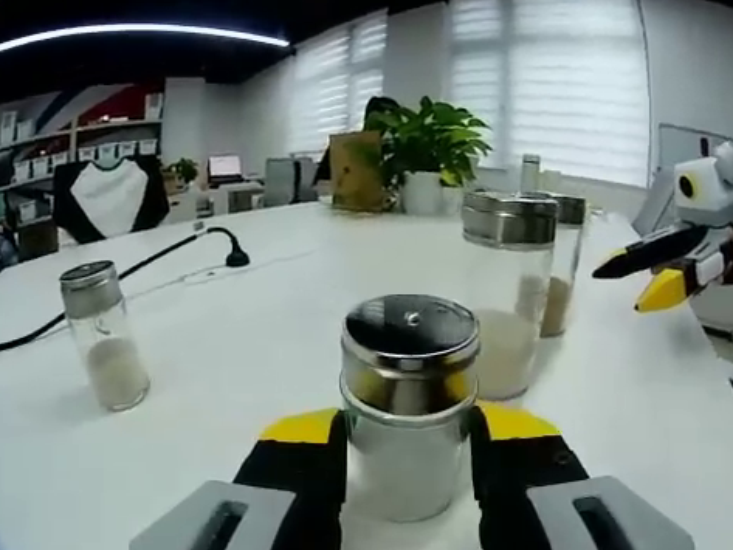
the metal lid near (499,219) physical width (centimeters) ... 2.8
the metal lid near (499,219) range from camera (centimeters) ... 16.2
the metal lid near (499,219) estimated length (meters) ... 0.050
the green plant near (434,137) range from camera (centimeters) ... 88.6
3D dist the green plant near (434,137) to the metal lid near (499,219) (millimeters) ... 803
